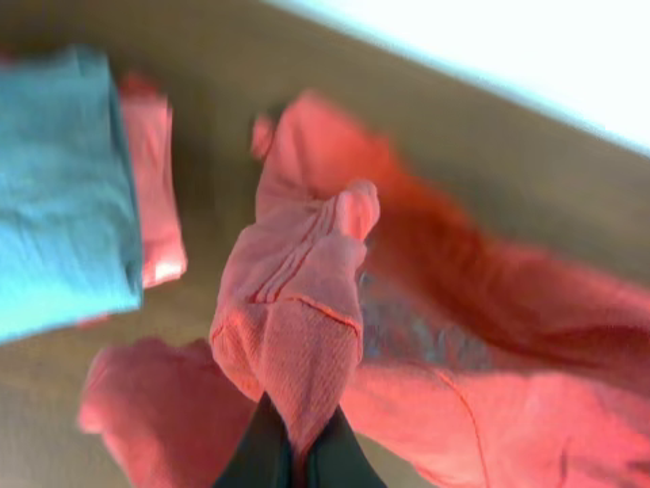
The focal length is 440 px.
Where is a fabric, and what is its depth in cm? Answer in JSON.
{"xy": [29, 251], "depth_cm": 32.6}
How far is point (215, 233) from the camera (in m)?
0.466
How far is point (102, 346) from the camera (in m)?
0.409
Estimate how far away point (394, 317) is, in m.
0.474
